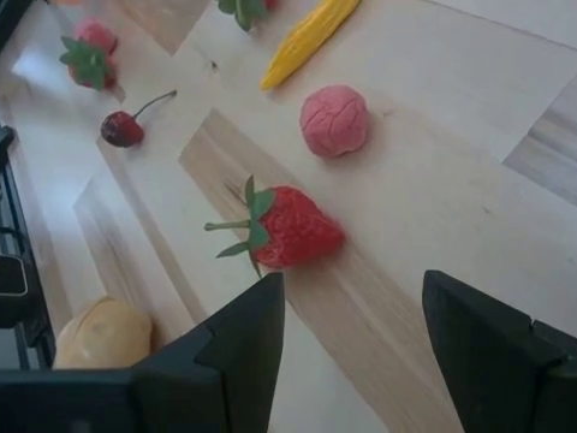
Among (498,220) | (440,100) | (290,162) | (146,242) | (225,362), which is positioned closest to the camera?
(225,362)

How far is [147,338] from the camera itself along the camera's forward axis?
0.19 metres

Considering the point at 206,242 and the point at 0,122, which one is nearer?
the point at 206,242

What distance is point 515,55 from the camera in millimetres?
132

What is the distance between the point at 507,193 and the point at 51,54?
473 millimetres

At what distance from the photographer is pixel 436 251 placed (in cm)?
12.9

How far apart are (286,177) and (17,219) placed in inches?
11.40

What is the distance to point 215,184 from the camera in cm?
20.9

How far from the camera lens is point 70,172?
31.8 centimetres

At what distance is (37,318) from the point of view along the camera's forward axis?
0.905ft

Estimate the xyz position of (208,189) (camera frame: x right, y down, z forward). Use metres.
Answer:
(-0.042, -0.014, 0.211)

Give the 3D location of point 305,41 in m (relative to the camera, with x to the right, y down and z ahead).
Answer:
(0.009, -0.084, 0.187)

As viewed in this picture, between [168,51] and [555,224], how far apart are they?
264 mm

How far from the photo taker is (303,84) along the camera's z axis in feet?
0.63

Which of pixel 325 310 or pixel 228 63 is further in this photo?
pixel 228 63

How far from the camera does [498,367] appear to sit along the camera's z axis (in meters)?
0.07

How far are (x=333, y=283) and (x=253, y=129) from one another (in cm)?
9.6

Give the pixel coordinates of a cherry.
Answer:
(124, 126)

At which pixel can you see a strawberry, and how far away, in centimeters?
[291, 229], 14.0 centimeters
